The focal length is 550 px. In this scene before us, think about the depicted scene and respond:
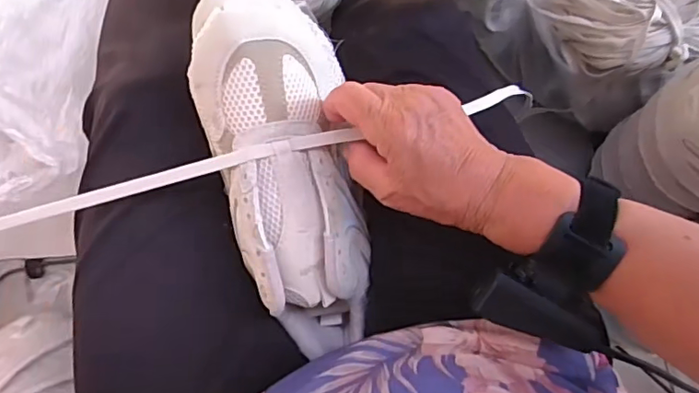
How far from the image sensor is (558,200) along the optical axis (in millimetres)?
285

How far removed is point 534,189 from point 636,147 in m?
0.31

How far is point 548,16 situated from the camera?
21.79 inches

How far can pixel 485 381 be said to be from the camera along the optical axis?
11.99 inches

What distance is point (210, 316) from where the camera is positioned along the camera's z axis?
1.199 feet

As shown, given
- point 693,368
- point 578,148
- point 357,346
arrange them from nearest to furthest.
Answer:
point 693,368, point 357,346, point 578,148

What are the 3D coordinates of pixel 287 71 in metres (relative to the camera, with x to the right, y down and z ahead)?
(-0.038, -0.078, 0.336)

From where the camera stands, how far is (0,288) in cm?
74.9

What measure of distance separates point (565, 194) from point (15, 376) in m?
0.64

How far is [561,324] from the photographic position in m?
0.32

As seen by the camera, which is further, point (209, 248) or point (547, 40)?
point (547, 40)

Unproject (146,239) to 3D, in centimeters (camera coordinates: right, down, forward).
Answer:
(-13.1, 2.7, 36.8)

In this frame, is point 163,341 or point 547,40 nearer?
point 163,341

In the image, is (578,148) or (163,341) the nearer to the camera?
(163,341)

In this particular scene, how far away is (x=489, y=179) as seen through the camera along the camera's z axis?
0.30 metres

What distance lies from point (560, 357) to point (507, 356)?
36 mm

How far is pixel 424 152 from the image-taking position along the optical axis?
302 millimetres

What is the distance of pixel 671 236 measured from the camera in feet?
0.90

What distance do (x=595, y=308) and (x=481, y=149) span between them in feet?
0.36

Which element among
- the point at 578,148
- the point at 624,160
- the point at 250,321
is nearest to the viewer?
the point at 250,321

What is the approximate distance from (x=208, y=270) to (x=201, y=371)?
0.06 meters

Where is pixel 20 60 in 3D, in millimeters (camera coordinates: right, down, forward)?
(-345, -145, 589)

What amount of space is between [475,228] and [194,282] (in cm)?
18.3
